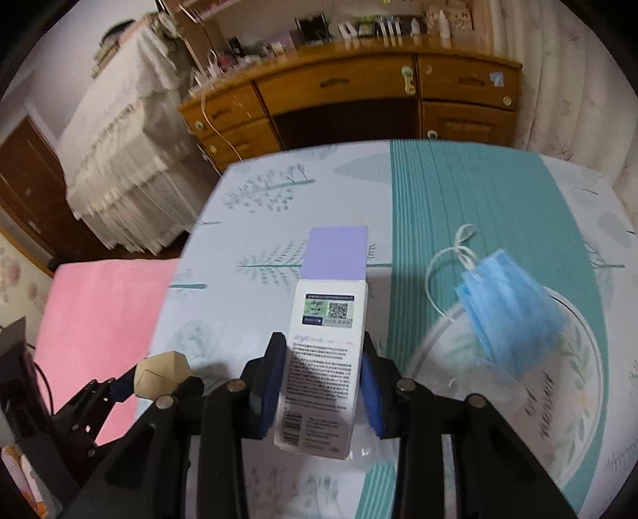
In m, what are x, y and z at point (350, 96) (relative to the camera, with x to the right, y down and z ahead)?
(0.091, -0.540, 0.593)

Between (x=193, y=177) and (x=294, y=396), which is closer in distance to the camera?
(x=294, y=396)

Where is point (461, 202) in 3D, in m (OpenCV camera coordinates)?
(0.139, -0.071, 0.204)

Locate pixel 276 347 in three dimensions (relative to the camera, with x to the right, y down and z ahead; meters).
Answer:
(-0.019, 0.031, 0.102)

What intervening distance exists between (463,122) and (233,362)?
851mm

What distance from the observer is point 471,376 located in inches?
5.31

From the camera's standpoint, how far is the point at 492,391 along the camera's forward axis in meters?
0.124

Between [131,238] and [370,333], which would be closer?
[370,333]

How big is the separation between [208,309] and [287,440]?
16.5 centimetres

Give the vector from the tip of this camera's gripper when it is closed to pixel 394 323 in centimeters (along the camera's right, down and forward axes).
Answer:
(5.3, -0.1, 4.1)

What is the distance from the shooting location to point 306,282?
115 mm

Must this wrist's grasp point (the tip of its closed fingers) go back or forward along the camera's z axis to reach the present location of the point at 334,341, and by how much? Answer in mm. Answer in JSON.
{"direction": "back", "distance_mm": 27}

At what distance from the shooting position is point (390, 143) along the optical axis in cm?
27.3

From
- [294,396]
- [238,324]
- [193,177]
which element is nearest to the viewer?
[294,396]

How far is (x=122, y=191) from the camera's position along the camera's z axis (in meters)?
0.920

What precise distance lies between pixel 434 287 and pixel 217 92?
2.888ft

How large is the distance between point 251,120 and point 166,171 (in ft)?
1.466

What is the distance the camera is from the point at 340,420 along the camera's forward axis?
8.9 centimetres

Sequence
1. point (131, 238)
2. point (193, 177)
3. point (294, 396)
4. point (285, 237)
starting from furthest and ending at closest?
point (131, 238)
point (193, 177)
point (285, 237)
point (294, 396)

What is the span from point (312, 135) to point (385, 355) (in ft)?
2.674

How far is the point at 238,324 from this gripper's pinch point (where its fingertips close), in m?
0.105

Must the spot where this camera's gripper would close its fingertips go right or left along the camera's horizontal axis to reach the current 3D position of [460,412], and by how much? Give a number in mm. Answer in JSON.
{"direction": "right", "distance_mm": 48}

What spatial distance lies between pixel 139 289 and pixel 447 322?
0.613m

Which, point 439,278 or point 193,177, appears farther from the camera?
point 193,177

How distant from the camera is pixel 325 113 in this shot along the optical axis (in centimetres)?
67.0

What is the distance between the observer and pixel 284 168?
0.301 m

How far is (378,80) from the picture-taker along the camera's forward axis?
1.728 feet
